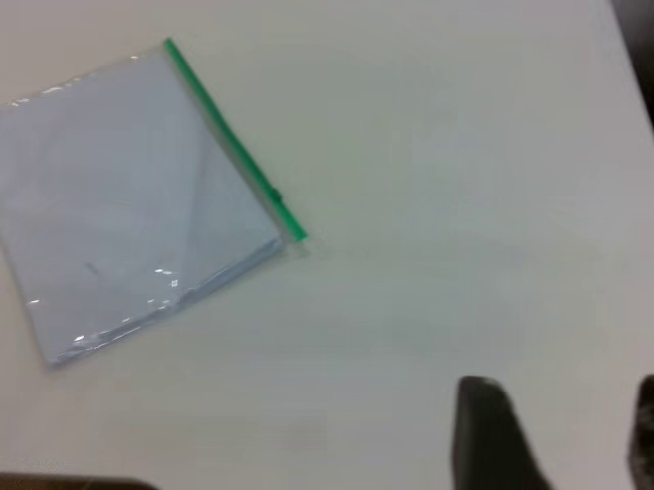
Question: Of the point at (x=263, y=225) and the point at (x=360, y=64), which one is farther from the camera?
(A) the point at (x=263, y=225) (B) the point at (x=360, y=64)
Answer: B

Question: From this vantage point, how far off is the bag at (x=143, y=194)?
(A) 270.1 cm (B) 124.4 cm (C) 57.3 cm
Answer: C

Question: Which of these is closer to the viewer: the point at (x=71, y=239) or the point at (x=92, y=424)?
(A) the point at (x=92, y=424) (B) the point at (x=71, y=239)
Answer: A

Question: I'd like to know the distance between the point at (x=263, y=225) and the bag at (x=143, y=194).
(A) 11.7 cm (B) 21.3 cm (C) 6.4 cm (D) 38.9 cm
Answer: A

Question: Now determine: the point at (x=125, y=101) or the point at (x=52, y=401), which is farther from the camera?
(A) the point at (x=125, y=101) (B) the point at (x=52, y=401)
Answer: A

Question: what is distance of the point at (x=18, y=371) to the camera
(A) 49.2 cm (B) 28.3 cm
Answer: A

